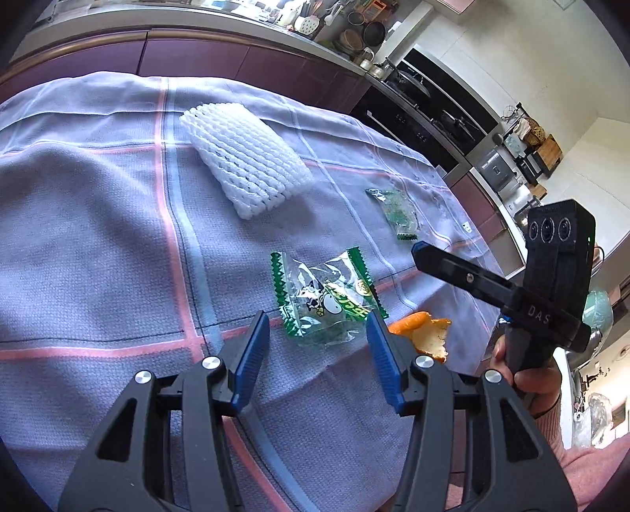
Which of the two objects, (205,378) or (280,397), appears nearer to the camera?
(205,378)

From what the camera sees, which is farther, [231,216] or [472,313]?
[472,313]

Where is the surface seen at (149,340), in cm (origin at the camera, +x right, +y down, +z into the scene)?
(-7.8, 4.0, 8.8)

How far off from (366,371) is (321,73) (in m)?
1.242

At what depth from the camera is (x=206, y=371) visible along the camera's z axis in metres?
0.071

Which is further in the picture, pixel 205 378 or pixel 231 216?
pixel 231 216

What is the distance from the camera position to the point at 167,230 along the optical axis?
116mm

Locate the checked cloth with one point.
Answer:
[99, 236]

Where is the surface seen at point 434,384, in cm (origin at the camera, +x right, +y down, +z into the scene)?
(3.8, 4.2, 6.4)

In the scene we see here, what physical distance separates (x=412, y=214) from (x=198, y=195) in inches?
9.14

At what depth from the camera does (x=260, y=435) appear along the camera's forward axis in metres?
0.090

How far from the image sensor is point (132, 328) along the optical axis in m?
0.086

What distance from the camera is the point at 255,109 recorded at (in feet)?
0.809

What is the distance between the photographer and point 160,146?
0.487ft

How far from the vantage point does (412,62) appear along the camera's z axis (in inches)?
52.90

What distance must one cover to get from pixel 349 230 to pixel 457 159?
148.9 centimetres

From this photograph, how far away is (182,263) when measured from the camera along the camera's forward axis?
114 mm

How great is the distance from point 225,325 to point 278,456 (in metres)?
0.074

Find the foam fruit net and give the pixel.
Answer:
(246, 160)
